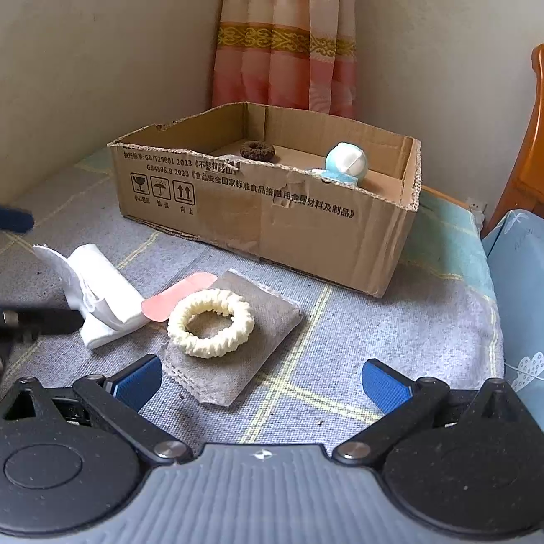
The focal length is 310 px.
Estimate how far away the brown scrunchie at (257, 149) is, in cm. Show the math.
Physical span ~ 4.2 cm
Edge pixels: (240, 148), (275, 154)
Span in the image = sqrt((275 - 240)**2 + (154 - 148)**2) = 36 px
Depth = focal length * physical span / span in the image = 310 * 4.2 / 36 = 36.2 cm
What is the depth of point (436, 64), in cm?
70.0
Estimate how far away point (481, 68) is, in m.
0.631
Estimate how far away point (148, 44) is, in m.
0.414
